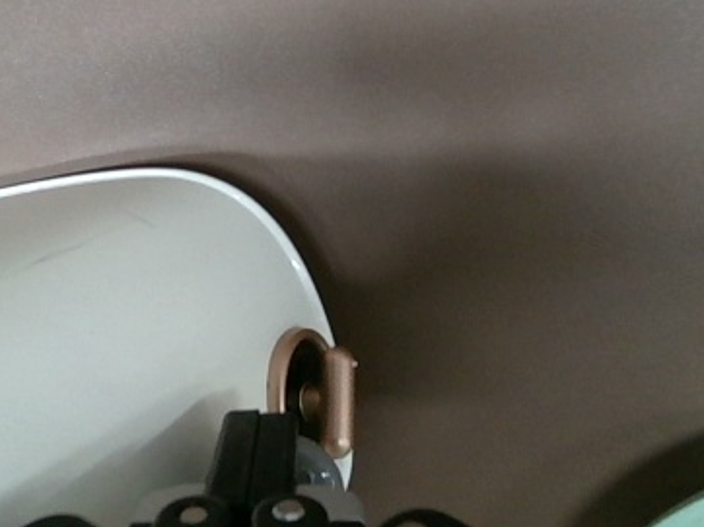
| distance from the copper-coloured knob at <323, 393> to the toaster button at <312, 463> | 6.4 centimetres. |
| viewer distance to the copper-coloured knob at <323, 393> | 20.9 centimetres. |
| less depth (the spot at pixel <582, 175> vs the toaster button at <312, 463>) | The toaster button at <312, 463>. |
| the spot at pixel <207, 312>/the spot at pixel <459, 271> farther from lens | The spot at pixel <459, 271>. |
